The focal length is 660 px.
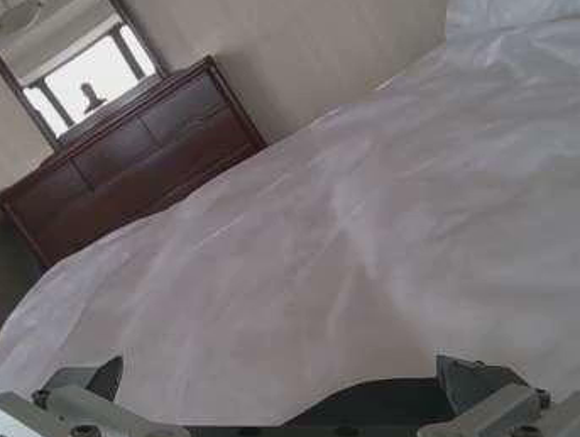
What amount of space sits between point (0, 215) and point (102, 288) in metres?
2.152

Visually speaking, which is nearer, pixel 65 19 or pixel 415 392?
pixel 415 392

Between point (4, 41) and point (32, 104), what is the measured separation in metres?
0.325

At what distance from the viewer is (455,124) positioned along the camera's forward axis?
0.705 m

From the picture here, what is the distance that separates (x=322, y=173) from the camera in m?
0.897

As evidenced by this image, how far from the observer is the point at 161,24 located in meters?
3.211

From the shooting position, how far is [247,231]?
842 mm

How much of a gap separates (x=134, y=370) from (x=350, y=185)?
1.006ft

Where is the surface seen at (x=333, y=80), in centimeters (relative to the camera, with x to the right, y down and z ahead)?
(21.6, -68.8, 333.1)

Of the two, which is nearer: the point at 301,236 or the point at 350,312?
the point at 350,312

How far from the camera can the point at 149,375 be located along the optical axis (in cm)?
58.7

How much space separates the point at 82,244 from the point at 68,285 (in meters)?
1.810

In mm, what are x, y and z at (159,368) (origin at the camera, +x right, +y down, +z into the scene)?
(-117, 134, 586)

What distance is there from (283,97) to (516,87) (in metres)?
2.650

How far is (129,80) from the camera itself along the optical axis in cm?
321.9

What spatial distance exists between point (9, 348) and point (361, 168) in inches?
26.75

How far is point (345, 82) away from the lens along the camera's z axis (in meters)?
3.337

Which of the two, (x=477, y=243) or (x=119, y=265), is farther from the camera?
(x=119, y=265)

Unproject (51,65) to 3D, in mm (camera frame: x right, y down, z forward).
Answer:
(-1167, -749, 3171)

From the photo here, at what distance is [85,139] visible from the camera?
284.0 centimetres

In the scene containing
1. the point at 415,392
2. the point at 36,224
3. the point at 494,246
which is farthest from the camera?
the point at 36,224

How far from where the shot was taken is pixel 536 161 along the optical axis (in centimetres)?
53.3

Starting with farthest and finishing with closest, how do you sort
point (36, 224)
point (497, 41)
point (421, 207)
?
point (36, 224)
point (497, 41)
point (421, 207)
